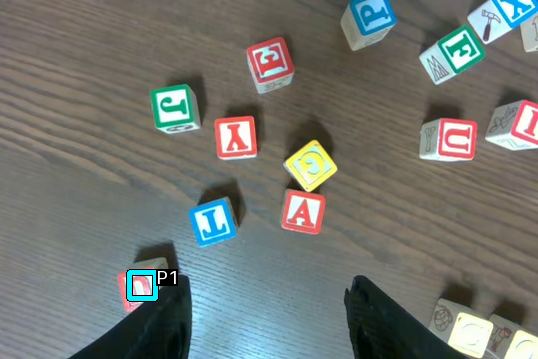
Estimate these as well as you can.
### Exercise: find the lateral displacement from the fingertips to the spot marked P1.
That's 95 mm to the left.

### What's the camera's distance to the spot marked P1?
247 mm.

